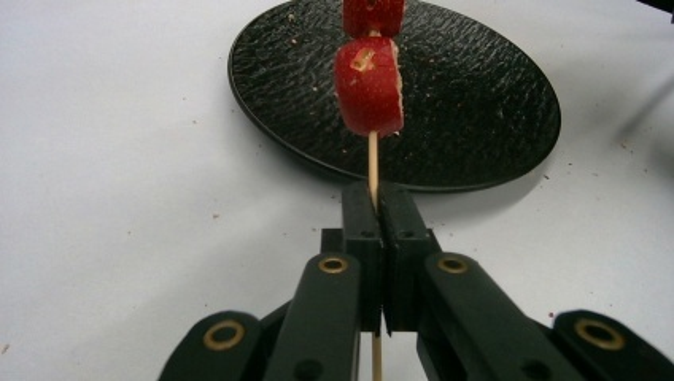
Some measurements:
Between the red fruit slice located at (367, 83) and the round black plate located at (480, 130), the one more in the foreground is the red fruit slice.
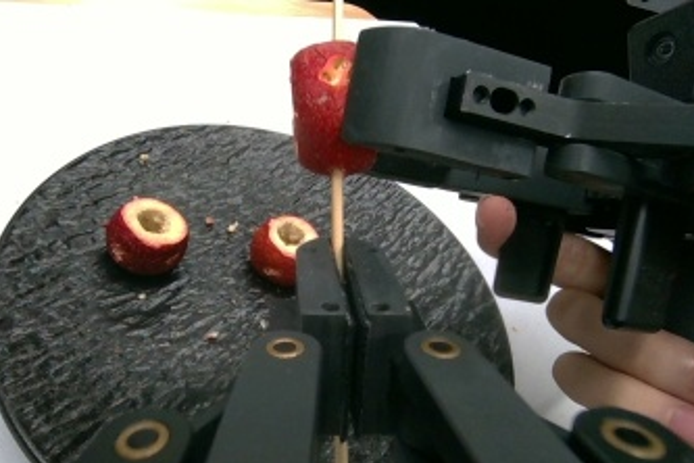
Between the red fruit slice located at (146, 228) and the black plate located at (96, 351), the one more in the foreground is the black plate.
